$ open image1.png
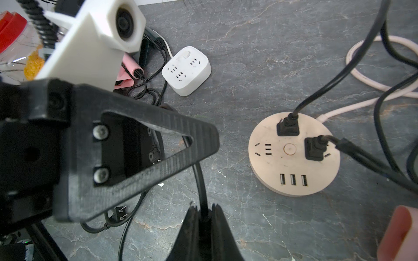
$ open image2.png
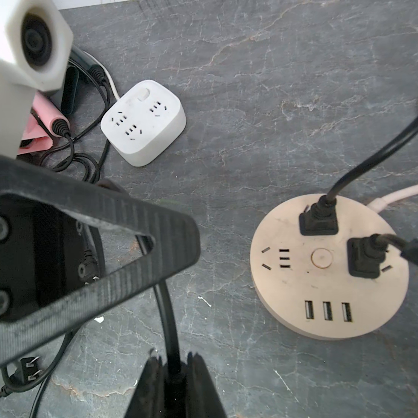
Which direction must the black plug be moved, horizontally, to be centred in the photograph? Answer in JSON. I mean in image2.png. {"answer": "left"}
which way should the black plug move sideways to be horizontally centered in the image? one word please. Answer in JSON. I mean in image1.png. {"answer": "left"}
